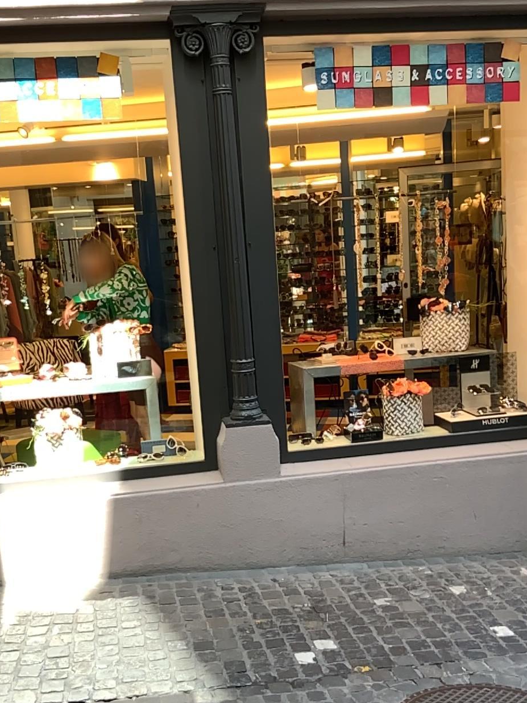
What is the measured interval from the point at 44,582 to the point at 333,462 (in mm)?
1610

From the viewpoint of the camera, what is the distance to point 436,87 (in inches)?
189

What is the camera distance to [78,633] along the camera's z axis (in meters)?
4.02

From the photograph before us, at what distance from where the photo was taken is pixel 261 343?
465 cm

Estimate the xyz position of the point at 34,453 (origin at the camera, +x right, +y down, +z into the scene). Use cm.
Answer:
(-121, 54, 482)

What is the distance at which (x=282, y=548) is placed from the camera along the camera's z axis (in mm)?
4785

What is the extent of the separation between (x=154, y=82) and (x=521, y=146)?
1.97 m

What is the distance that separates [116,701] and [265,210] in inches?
99.1

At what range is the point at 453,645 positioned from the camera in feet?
12.5

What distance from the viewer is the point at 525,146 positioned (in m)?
4.95

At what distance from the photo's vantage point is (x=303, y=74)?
4.80 m

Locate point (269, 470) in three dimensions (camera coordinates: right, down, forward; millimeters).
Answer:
(33, 623, 4724)

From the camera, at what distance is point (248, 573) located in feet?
15.4

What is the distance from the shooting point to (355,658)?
12.2 ft

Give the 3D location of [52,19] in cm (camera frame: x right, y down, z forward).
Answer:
(-95, -149, 424)

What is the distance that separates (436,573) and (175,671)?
1.62m

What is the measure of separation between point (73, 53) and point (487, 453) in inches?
115
